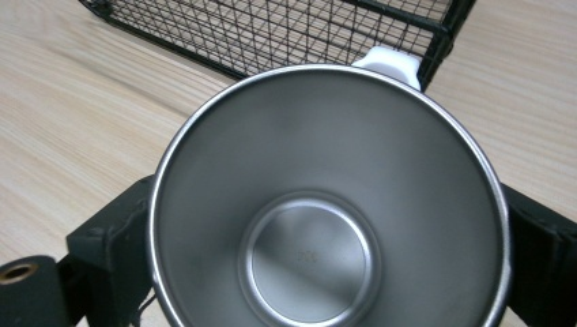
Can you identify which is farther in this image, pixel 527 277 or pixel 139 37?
pixel 139 37

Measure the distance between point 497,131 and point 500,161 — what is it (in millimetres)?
26

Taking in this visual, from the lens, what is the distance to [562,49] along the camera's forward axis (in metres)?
0.253

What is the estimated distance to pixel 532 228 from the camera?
2.47 inches

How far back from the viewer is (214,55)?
0.263m

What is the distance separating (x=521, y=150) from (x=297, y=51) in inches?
7.51

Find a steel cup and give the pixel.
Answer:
[327, 205]

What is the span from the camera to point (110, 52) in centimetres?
27.4

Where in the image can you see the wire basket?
(286, 32)

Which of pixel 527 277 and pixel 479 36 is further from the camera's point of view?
pixel 479 36

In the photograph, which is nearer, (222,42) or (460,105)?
(460,105)

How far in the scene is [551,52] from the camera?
0.252 m

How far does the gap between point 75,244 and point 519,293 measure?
95 millimetres

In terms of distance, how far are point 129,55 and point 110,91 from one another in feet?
0.140

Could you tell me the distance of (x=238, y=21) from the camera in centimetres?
28.4

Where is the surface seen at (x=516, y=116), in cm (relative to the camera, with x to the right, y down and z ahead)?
(17.5, -3.6, 22.5)

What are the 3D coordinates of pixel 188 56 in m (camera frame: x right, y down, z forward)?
(-0.089, -0.095, 0.264)

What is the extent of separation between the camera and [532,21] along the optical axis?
0.270 metres

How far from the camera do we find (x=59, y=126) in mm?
240
